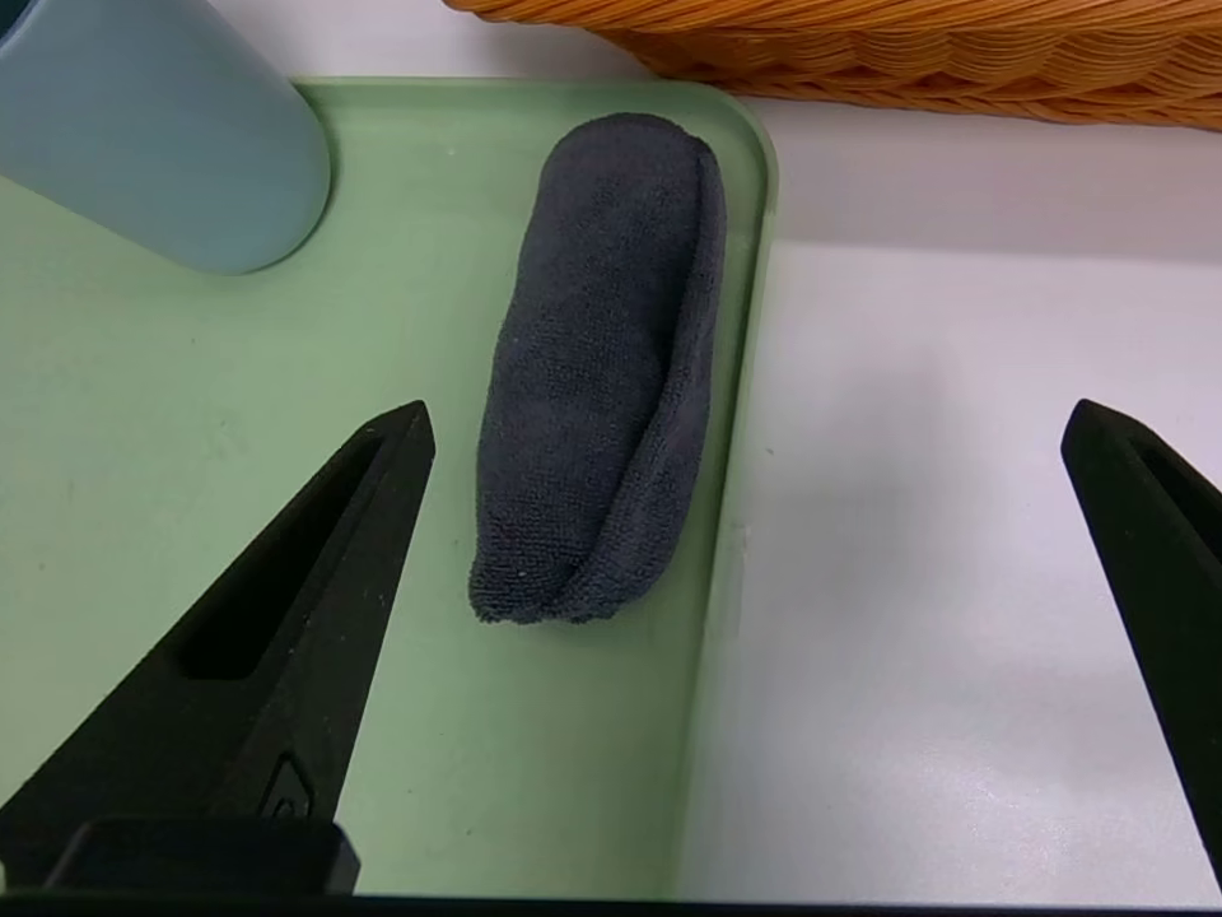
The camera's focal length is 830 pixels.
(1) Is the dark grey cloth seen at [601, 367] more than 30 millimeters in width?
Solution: Yes
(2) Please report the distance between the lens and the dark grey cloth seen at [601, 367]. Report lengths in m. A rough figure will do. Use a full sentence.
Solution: From where the picture was taken, the dark grey cloth seen at [601, 367] is about 0.19 meters away.
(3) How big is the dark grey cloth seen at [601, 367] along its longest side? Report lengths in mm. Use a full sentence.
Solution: At full length, the dark grey cloth seen at [601, 367] measures close to 124 millimeters.
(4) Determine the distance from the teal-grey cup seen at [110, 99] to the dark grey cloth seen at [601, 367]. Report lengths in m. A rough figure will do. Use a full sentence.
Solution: The real-world distance between the teal-grey cup seen at [110, 99] and the dark grey cloth seen at [601, 367] is approximately 0.13 meters.
